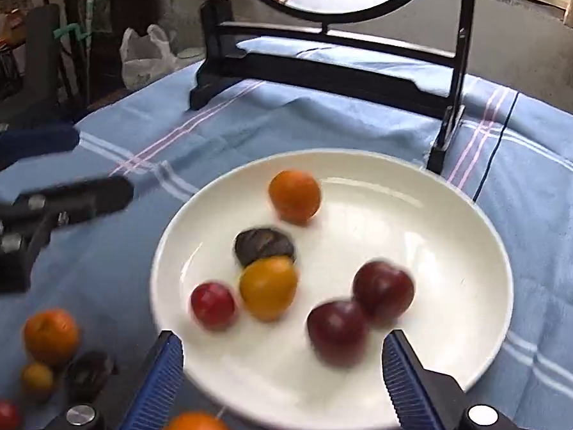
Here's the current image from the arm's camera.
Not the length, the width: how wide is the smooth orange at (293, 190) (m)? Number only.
0.044
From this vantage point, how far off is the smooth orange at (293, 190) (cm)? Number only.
30.7
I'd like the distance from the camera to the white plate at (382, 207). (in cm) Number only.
33.2
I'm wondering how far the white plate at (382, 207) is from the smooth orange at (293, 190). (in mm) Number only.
82
